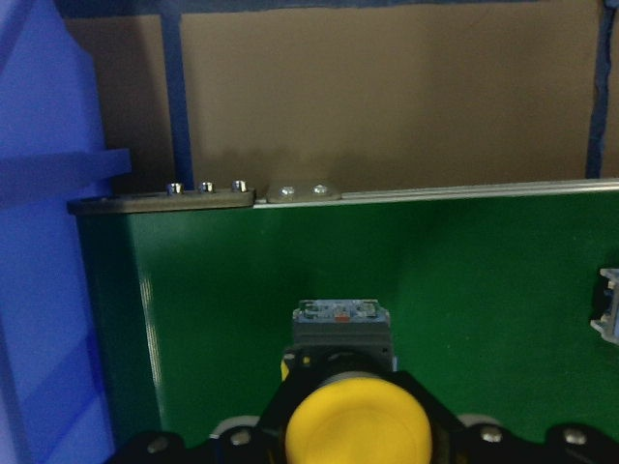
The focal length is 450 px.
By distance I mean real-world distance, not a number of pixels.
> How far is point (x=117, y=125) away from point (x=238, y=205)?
10.1 cm
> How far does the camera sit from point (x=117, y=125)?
24.1 cm
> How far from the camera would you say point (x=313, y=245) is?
19.6 cm
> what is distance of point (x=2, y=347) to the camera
15.1 cm
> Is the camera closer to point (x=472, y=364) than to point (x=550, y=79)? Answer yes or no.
yes
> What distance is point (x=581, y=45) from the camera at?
24.1 cm
